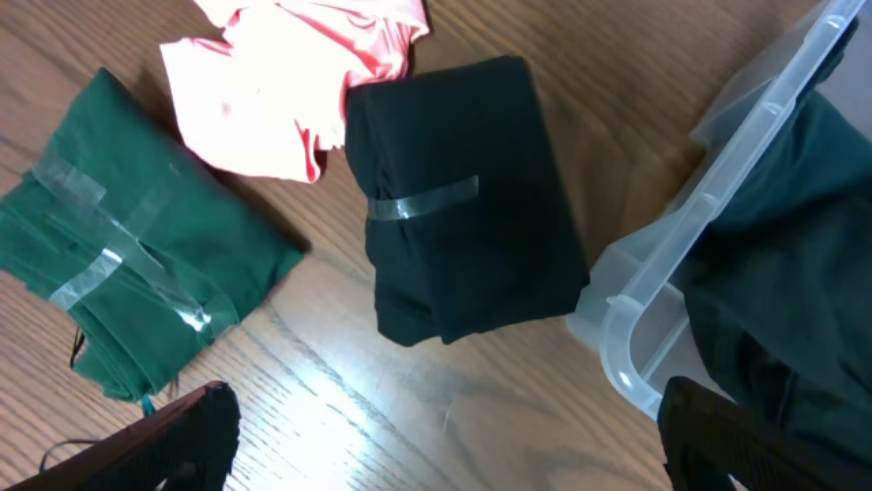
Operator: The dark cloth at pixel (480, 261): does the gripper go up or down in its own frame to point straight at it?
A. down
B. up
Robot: A.
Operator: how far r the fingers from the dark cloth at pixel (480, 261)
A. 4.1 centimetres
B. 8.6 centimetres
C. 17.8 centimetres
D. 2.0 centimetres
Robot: C.
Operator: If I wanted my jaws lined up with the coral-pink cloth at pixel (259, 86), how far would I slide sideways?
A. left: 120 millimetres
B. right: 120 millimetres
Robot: A.
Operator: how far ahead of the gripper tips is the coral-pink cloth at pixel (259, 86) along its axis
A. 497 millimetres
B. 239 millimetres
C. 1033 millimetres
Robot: B.
